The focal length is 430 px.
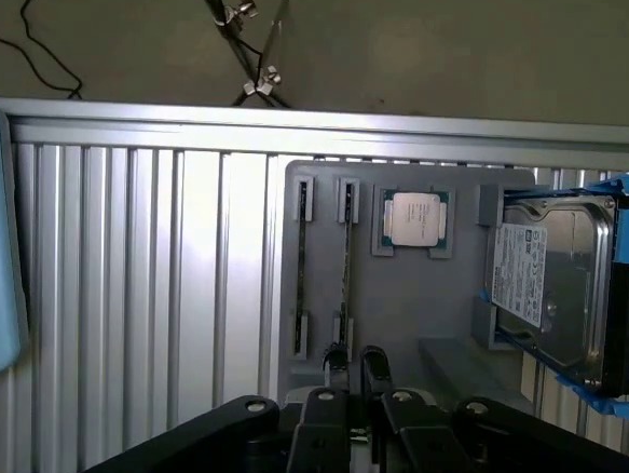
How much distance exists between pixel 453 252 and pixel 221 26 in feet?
1.282

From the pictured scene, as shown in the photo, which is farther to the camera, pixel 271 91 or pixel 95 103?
pixel 271 91

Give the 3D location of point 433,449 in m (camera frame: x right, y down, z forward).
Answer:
(0.022, 0.040, 0.080)

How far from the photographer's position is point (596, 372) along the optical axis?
20.9cm

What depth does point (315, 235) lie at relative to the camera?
34.9 centimetres

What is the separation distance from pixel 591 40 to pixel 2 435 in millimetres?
1493

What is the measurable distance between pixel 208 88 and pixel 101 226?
0.904 metres

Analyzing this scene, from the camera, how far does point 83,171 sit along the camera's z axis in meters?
0.357

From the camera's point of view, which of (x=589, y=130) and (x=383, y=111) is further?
(x=383, y=111)

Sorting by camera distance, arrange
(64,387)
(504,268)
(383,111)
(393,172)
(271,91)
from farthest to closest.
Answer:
(383,111) > (271,91) > (64,387) > (393,172) > (504,268)

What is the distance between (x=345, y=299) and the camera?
344 millimetres

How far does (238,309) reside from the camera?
365 millimetres

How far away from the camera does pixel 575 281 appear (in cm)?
22.2

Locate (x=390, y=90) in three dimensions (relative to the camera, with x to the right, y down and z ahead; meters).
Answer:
(0.209, -0.404, 1.168)

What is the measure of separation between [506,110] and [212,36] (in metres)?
0.842

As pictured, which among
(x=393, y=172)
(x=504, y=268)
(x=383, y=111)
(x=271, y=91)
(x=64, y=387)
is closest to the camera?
(x=504, y=268)

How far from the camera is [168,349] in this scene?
14.46 inches

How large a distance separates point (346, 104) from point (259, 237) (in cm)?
89.6

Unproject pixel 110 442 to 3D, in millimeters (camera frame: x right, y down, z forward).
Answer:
(-179, 181, 372)

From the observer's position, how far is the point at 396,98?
3.837ft

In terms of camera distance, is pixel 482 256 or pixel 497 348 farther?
pixel 482 256

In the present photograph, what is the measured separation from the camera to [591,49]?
116.1cm

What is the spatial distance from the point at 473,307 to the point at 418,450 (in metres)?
0.295
